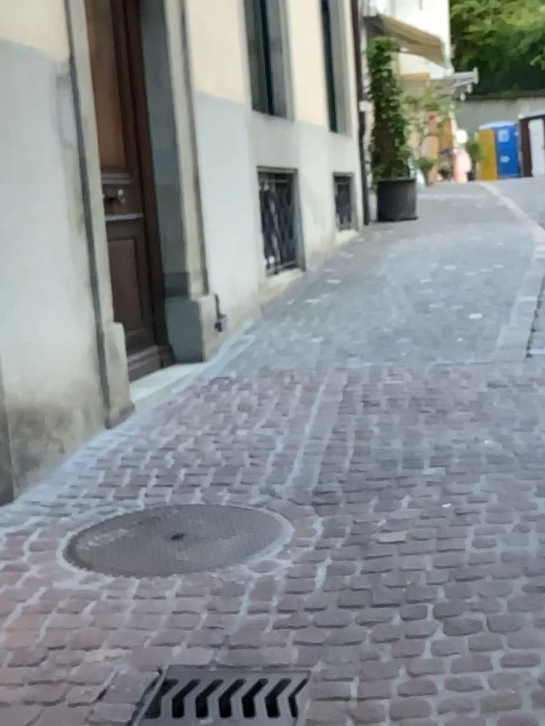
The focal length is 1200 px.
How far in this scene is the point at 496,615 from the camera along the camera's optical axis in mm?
3106

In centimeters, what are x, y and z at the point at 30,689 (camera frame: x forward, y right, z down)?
(294, -57, 78)

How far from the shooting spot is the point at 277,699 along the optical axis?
2.80 m

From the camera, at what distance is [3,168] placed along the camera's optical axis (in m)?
4.59

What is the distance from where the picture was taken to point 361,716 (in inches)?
105

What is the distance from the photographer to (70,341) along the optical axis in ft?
16.4

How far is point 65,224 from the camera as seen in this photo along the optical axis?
5007mm

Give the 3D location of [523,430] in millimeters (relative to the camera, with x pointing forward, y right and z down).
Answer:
(4759, 1006, 274)

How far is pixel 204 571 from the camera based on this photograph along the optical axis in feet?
12.0

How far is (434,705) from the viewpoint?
8.77 ft

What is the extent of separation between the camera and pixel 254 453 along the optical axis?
15.8ft
